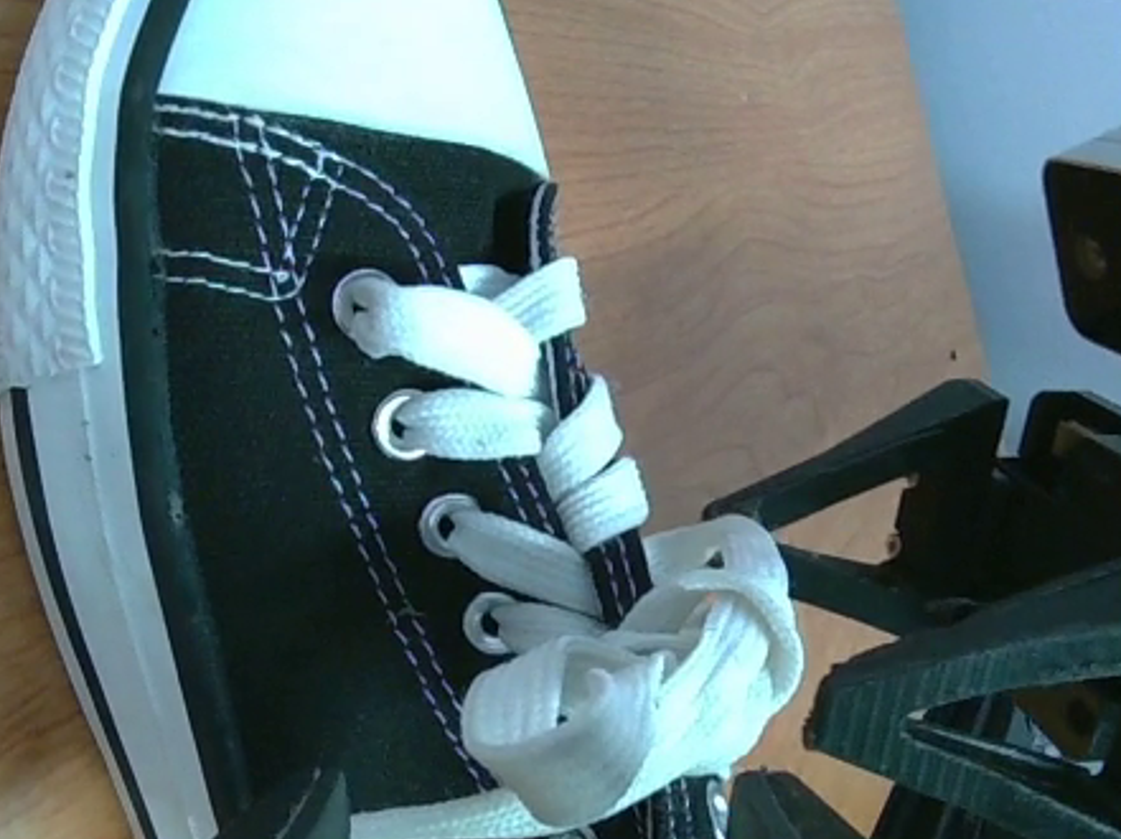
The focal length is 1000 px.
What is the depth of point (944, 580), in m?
0.241
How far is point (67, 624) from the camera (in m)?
0.122
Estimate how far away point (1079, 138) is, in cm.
58.8
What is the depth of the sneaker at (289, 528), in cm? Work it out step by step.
Actual span ≈ 7.9 cm
Edges: (55, 625), (608, 398)
Apparent span = √((608 - 55)² + (625 - 398)²) = 598 px
Depth = focal length · actual span / apparent span = 1000 · 7.9 / 598 = 13.2 cm
